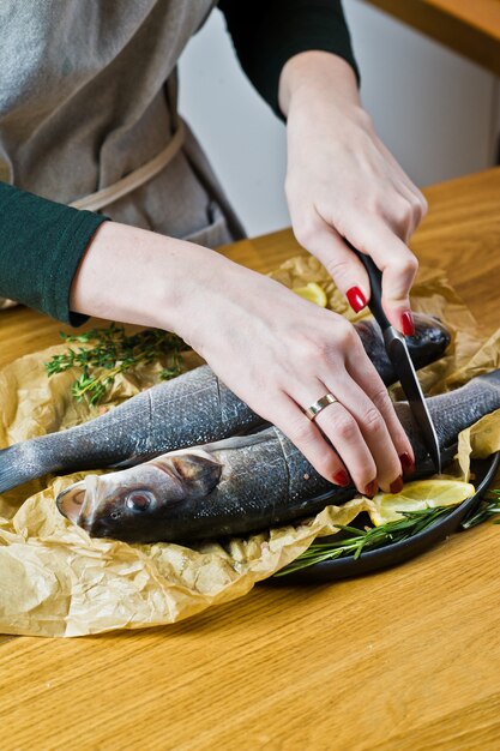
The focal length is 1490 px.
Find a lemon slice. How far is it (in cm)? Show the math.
Location: (417, 498)
Edges: (367, 510), (473, 485)
Apparent size = √((473 - 367)² + (510 - 485)²) = 109 px
Real size ≈ 6.2 cm
Depth = focal length · real size / apparent size = 1490 · 6.2 / 109 = 84.8 cm
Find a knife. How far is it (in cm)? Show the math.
Location: (401, 360)
Edges: (345, 240), (439, 473)
Apparent size = √((439 - 345)² + (473 - 240)²) = 251 px
Real size ≈ 15.0 cm
Depth = focal length · real size / apparent size = 1490 · 15.0 / 251 = 89.0 cm
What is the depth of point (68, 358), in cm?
95.9
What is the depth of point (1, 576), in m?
0.818
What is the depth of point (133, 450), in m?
0.888
